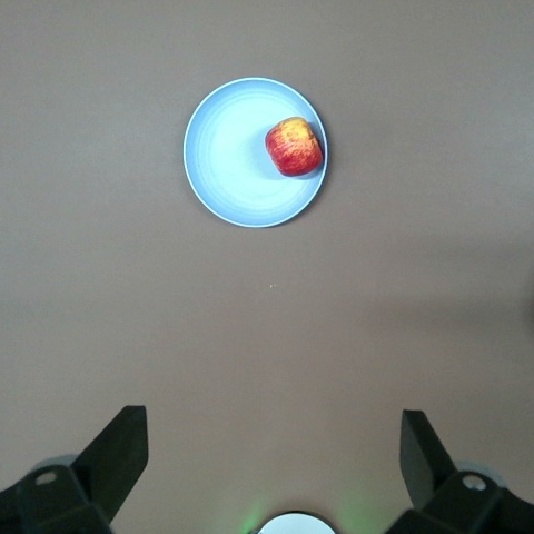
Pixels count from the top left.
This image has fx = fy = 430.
Depth-wise, along the approach, the apple at (292, 144) lies in front of the fingers by 38.6 centimeters.
In image space, the end effector points at the apple at (292, 144) after moving up.
